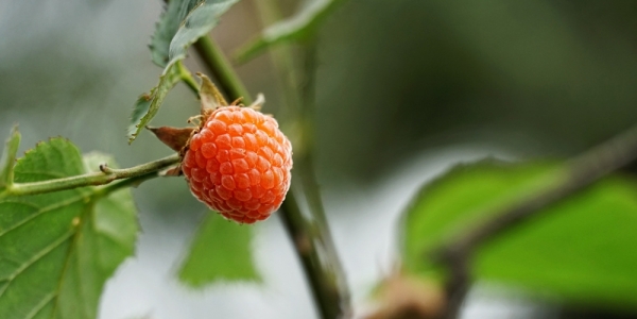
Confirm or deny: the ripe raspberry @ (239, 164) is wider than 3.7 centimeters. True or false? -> false
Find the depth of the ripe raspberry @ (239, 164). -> roughly 12.9 centimeters
